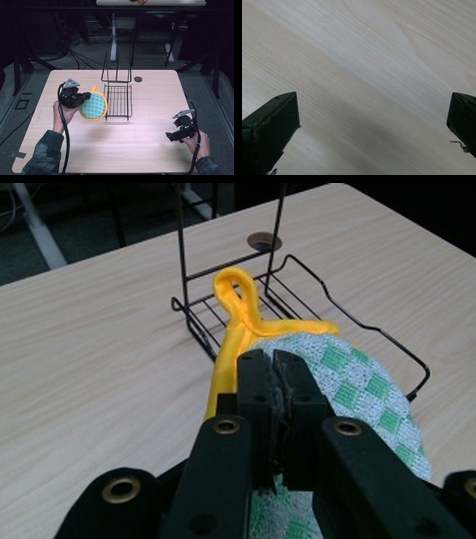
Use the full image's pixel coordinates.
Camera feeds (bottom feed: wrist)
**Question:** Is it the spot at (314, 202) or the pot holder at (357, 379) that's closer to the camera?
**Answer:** pot holder at (357, 379)

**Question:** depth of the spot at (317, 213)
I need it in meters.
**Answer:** 0.511

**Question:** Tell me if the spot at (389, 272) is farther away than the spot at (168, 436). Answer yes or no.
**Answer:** Yes.

